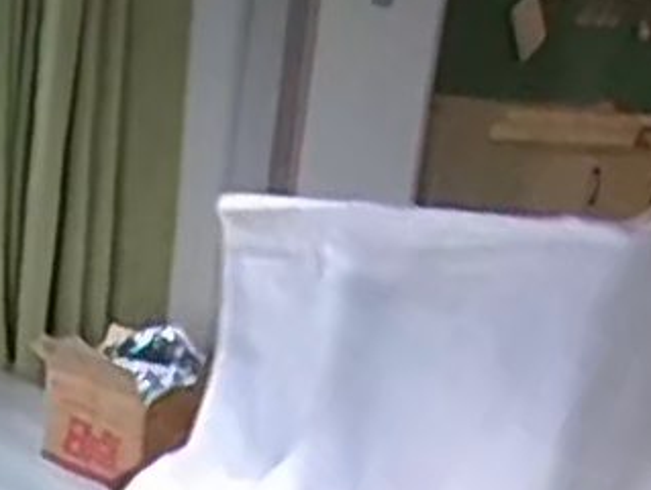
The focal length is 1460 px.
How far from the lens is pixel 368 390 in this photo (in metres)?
0.342

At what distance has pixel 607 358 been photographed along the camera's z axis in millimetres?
390

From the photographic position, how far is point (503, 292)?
0.376 m

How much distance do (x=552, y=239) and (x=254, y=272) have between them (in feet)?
0.266

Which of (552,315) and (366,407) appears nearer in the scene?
(366,407)

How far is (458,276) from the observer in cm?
36.6

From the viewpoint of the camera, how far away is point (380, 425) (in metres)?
0.349

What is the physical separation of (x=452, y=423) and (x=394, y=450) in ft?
0.066

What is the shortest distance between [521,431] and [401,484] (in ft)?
0.142

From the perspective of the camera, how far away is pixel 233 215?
0.376 metres

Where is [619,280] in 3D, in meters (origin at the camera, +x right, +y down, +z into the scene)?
(0.077, 0.010, 0.390)

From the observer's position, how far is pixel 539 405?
0.387 m

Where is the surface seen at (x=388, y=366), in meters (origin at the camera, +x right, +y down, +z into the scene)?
(0.015, 0.029, 0.348)

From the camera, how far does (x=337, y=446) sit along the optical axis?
1.101ft

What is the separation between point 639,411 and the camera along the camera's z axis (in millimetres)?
392

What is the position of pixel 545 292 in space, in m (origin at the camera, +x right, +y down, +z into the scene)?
(0.057, 0.013, 0.384)

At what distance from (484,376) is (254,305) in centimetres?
6.2

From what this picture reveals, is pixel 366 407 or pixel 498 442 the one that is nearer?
pixel 366 407

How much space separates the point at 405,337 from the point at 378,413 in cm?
2.0

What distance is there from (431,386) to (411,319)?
0.020 metres

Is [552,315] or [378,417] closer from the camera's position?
[378,417]
